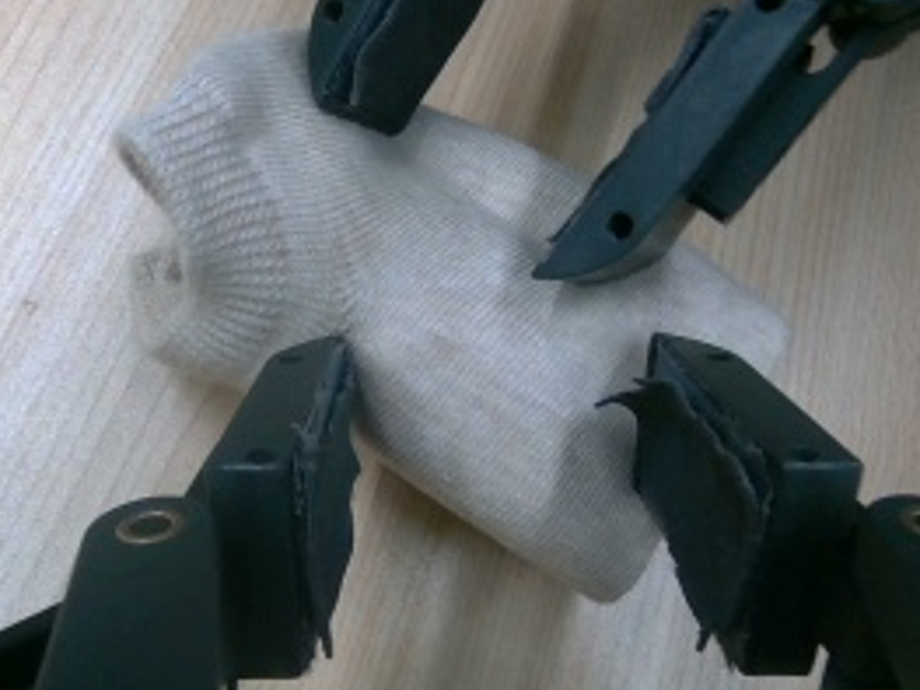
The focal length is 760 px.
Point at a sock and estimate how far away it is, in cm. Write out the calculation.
Location: (453, 288)
Opposite edges: (121, 127), (603, 396)
Span in pixels = sqrt((603 - 121)^2 + (396 - 127)^2) = 552 px
Physical span: about 6.5 cm
Depth = focal length * physical span / span in pixels = 760 * 6.5 / 552 = 8.9 cm
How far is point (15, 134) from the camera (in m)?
0.132
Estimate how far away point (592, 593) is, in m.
0.098
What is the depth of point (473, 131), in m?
0.113
